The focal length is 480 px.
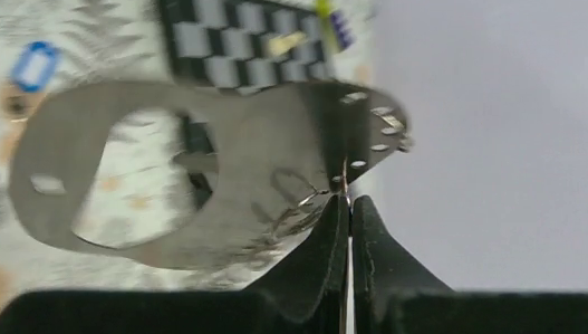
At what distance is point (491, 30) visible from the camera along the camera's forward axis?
0.809 m

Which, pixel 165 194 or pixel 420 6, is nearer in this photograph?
pixel 165 194

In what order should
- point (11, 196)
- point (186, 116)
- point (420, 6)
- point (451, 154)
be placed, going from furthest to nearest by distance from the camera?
1. point (420, 6)
2. point (451, 154)
3. point (186, 116)
4. point (11, 196)

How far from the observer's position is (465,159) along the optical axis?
799 millimetres

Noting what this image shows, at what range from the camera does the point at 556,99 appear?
2.369ft

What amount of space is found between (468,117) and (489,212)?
6.64 inches

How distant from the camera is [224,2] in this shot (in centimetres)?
57.6

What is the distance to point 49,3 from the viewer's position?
1.413 feet

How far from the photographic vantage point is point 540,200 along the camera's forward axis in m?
0.712

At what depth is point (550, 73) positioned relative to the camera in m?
0.734

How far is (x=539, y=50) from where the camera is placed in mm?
751

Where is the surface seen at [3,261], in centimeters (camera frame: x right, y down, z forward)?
(-21.1, 6.9, 38.4)

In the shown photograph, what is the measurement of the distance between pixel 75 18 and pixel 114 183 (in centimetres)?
15.1

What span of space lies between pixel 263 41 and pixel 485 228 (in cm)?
45.6

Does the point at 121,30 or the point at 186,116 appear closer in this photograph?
the point at 121,30

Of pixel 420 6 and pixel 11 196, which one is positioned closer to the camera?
pixel 11 196

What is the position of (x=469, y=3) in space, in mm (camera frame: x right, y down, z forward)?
(323, -301, 845)

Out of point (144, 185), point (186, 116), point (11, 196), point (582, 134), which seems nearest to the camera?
point (11, 196)

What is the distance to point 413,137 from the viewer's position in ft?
2.845

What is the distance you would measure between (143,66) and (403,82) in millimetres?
544

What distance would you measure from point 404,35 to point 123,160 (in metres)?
0.637

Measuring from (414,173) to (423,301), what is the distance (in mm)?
845

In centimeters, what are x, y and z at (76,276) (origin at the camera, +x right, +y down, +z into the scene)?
(-17.7, 8.9, 42.5)
